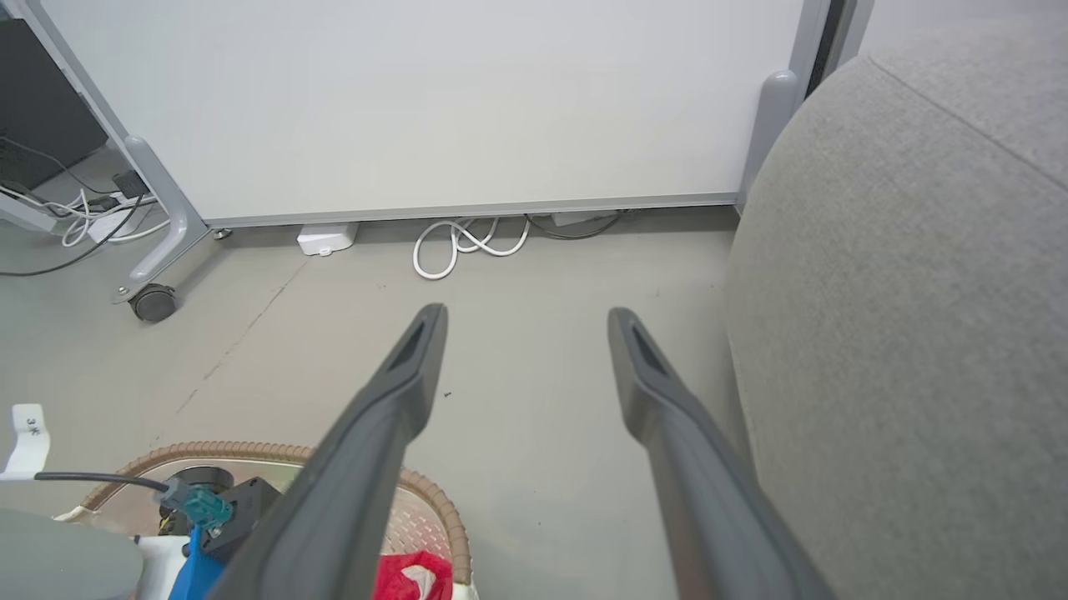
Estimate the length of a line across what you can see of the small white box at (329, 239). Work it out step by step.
Actual size ≈ 10.0 cm
Endpoints: (297, 241), (354, 239)
Apparent size = √((354 - 297)² + (241 - 239)²) = 57 px
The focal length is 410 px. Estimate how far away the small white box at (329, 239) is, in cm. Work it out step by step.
Depth = focal length · actual size / apparent size = 410 · 10.0 / 57 = 71.9 cm
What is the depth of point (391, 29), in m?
0.488
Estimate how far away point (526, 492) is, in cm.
39.9
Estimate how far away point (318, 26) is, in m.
0.492
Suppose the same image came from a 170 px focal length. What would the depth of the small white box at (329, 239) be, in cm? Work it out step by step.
Depth = focal length · actual size / apparent size = 170 · 10.0 / 57 = 29.8 cm
